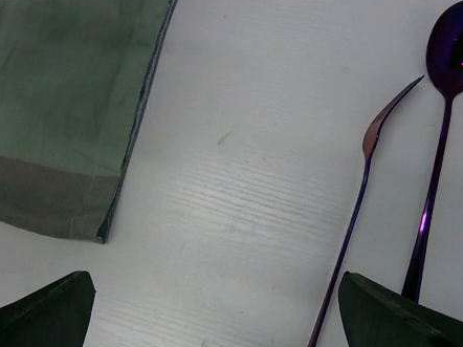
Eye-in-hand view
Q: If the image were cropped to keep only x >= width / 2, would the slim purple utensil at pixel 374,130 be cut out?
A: no
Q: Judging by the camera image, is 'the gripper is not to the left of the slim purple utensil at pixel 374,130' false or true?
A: false
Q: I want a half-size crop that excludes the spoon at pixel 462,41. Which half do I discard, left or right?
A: right
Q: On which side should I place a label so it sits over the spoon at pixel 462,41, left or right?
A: right
